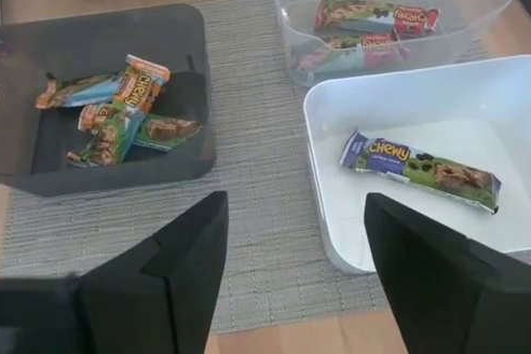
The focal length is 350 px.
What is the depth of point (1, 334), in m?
0.036
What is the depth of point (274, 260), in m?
0.285
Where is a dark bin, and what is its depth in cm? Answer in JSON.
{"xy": [77, 46], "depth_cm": 32.4}
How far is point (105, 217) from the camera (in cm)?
30.9
